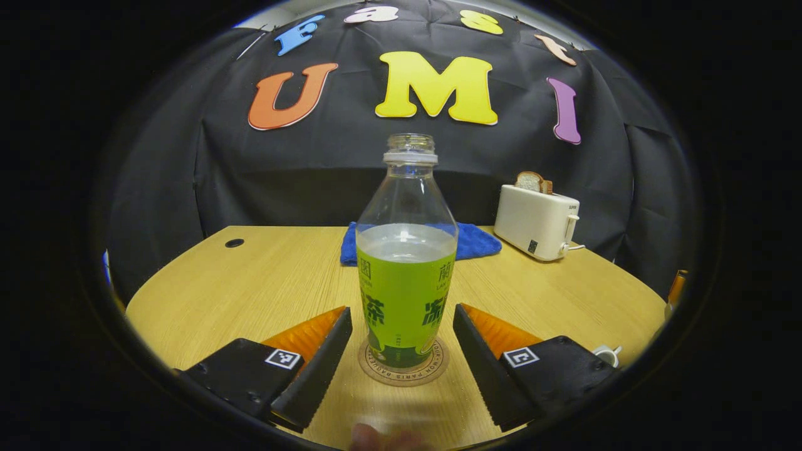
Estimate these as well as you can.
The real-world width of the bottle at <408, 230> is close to 2.1 in.
